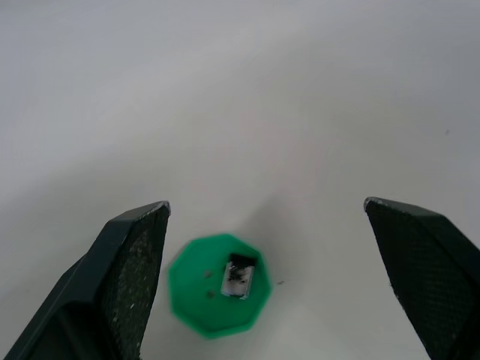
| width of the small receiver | 0.013 m |
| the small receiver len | 0.020 m |
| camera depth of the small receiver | 0.137 m |
